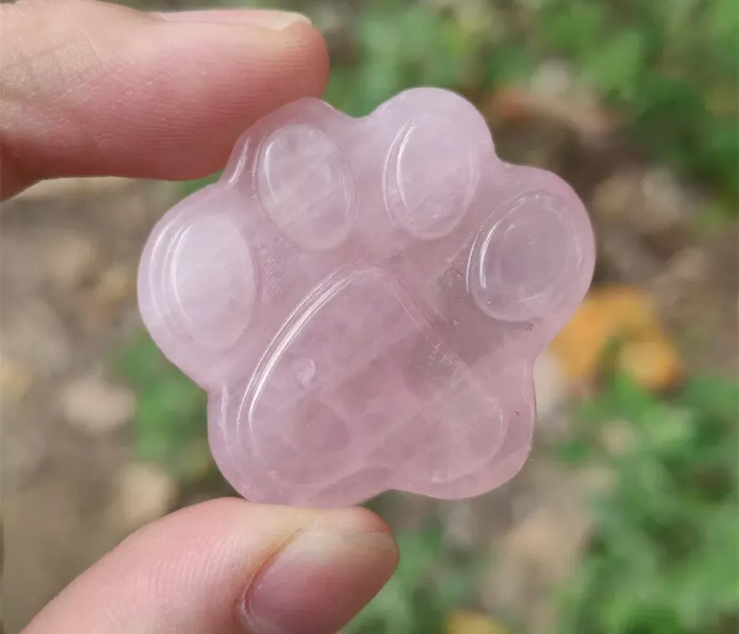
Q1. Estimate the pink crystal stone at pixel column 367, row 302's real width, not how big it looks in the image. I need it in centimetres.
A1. Approximately 3.7cm.

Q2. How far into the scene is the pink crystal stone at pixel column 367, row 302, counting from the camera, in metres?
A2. The camera is 0.106m from the pink crystal stone at pixel column 367, row 302.

